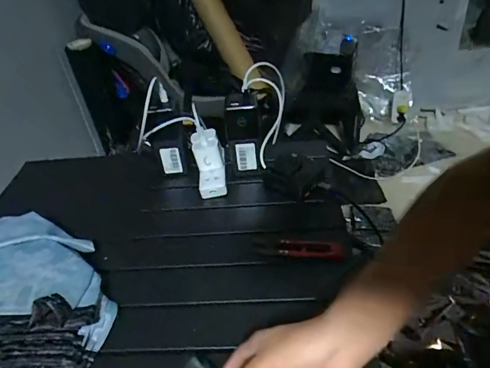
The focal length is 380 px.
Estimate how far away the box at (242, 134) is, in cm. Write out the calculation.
Opposite edges: (239, 92), (242, 176)
True size ≈ 13.3 cm
Size in pixels = sqrt((242 - 239)^2 + (176 - 92)^2) = 84 px
Distance from the camera = focal length * true size / size in pixels = 380 * 13.3 / 84 = 60.2 cm
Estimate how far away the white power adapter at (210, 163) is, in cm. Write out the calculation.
Opposite edges: (203, 129), (215, 197)
True size ≈ 11.3 cm
Size in pixels = sqrt((215 - 203)^2 + (197 - 129)^2) = 69 px
Distance from the camera = focal length * true size / size in pixels = 380 * 11.3 / 69 = 62.2 cm
